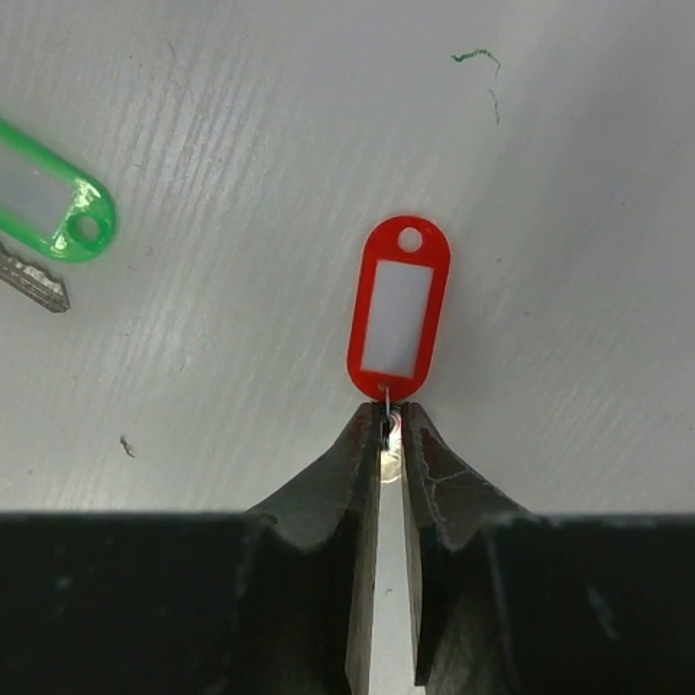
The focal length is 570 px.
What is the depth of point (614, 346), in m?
0.15
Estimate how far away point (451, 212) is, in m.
0.14
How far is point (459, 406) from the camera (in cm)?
15.7
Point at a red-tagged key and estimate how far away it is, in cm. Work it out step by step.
Location: (406, 254)
Opposite edges: (380, 398), (414, 217)
Size in the image = √((414 − 380)² + (398 − 217)²) = 184 px
Physical size ≈ 4.9 cm
Distance from the camera = focal length × physical size ÷ size in the image = 570 × 4.9 ÷ 184 = 15.2 cm
